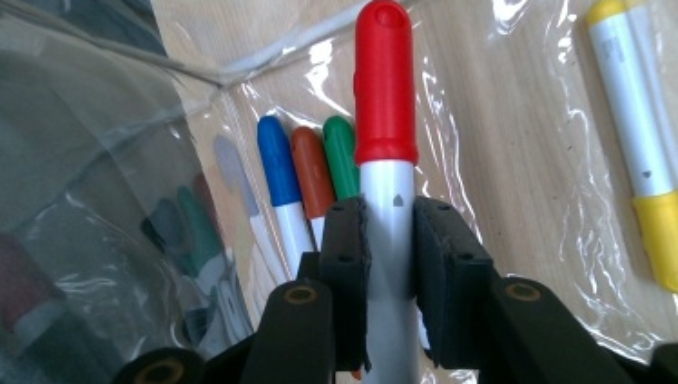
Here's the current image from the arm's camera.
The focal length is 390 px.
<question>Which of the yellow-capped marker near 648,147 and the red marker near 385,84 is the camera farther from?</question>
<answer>the yellow-capped marker</answer>
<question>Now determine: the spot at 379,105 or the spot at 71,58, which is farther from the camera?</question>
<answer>the spot at 71,58</answer>
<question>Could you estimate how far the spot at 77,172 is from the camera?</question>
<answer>roughly 9.6 inches</answer>
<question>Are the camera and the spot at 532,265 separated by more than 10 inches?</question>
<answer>no</answer>
